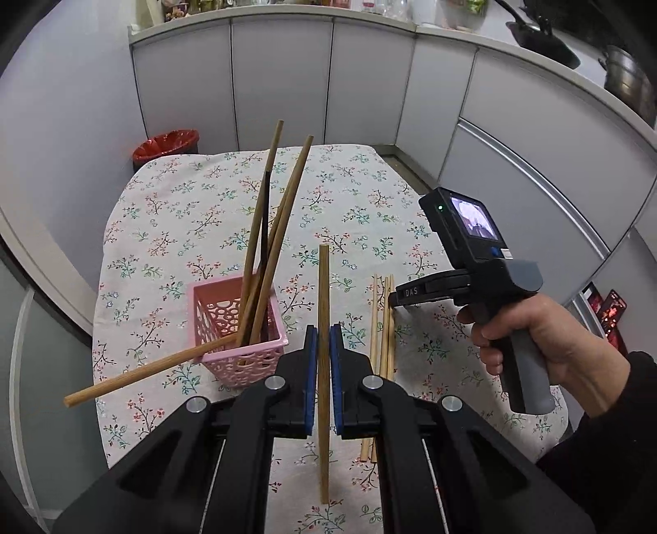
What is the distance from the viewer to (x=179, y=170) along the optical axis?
18.07 inches

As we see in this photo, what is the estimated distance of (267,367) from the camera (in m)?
0.216

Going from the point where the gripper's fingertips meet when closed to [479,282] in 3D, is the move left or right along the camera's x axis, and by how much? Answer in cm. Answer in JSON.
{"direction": "right", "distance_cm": 11.4}

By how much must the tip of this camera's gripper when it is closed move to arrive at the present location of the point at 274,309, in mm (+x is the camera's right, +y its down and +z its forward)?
(-38, -5, 64)

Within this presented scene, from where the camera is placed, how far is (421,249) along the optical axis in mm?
390

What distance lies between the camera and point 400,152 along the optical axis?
1203 mm

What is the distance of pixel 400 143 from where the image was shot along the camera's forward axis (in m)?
1.165

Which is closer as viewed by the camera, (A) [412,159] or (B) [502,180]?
(B) [502,180]

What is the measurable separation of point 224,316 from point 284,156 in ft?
1.401

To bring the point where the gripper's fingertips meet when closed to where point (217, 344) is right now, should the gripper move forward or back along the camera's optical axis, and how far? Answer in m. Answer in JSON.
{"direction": "forward", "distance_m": 0.061}

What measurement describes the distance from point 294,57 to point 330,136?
437mm

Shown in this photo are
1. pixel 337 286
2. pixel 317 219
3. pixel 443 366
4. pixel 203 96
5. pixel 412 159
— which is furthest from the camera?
pixel 412 159

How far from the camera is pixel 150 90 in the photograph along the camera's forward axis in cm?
61.8

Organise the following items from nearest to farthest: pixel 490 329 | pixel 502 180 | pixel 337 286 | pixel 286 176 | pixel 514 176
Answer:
pixel 490 329 → pixel 337 286 → pixel 286 176 → pixel 514 176 → pixel 502 180

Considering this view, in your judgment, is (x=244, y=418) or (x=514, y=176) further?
(x=514, y=176)

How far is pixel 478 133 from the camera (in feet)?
2.248

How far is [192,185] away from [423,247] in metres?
0.463

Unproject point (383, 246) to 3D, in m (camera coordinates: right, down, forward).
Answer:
(0.093, -0.039, 0.388)

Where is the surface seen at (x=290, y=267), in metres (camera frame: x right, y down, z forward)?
(-0.046, -0.006, 0.350)

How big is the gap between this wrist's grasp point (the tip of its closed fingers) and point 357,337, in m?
0.170

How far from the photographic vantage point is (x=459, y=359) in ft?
0.887

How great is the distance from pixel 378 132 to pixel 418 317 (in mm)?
1135

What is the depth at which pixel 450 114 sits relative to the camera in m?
0.776

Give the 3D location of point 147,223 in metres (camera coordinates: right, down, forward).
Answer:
(-0.325, -0.088, 0.377)

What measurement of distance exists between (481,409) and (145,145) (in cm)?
117.3

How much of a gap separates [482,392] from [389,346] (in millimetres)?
139
